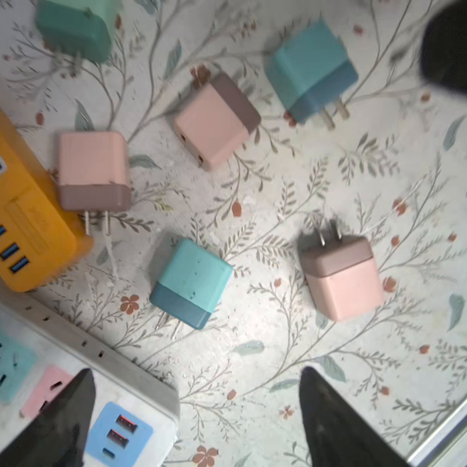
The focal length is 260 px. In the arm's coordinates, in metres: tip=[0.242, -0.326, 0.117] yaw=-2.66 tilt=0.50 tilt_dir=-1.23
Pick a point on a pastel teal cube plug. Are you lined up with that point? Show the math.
Pastel teal cube plug: pixel (186, 294)
Where the gripper would land: (186, 318)
Offset right in the picture ~ 0.000 m
Offset up in the picture ~ 0.015 m
Picture right, in the arm's axes = (cos(yaw), sin(yaw)) = (cos(-2.66), sin(-2.66)) = (-0.886, -0.463)
Picture up, in the arm's axes = (-sin(yaw), cos(yaw)) = (0.463, -0.886)
Move = offset right * picture right + offset up * picture up = 0.000 * (-0.886, -0.463) + 0.015 * (0.463, -0.886) = (0.007, -0.013) m
Goal = tip + move = (0.242, -0.326) + (0.007, -0.013) = (0.249, -0.339) m
Distance to move = sqrt(0.007**2 + (-0.013)**2) = 0.015 m
Lined up (within 0.02 m)? 0.015 < 0.02, so yes
